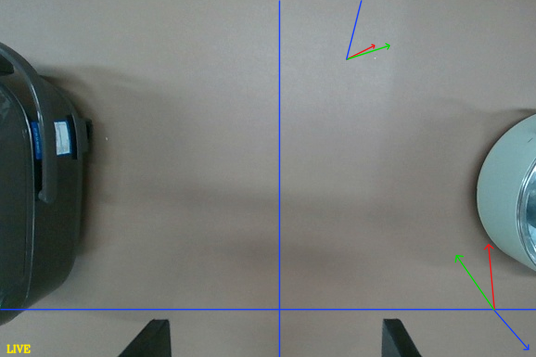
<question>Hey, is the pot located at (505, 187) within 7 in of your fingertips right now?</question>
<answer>no</answer>
